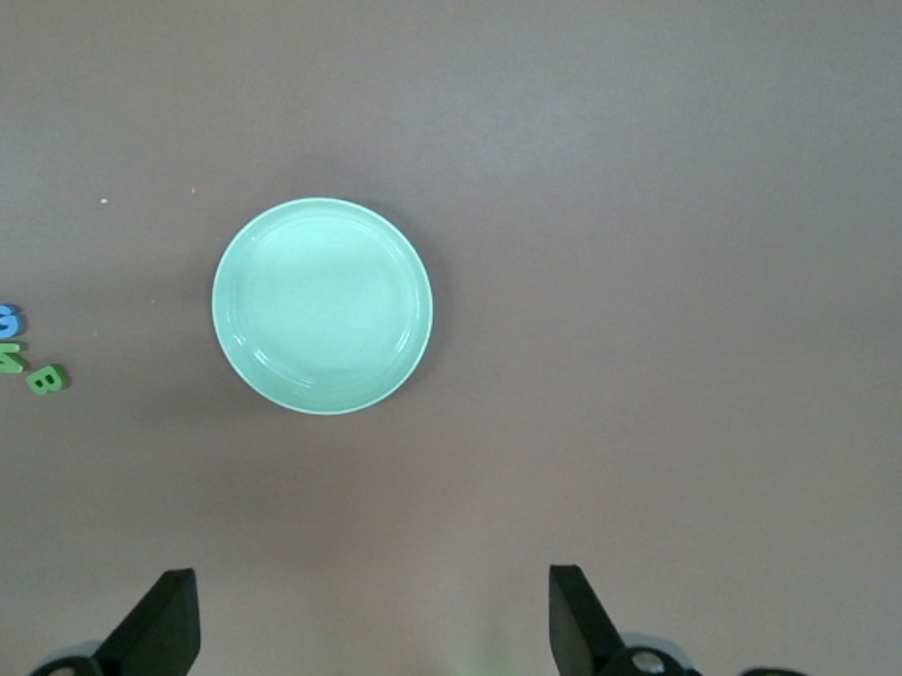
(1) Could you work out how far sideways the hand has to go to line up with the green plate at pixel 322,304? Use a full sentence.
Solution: The side offset from the fingertips to the green plate at pixel 322,304 works out to 7.0 cm to the left.
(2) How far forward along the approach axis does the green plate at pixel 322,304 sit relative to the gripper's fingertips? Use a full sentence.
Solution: Looking down the gripper's axis, the fingertips are behind the green plate at pixel 322,304 by 40.3 cm.
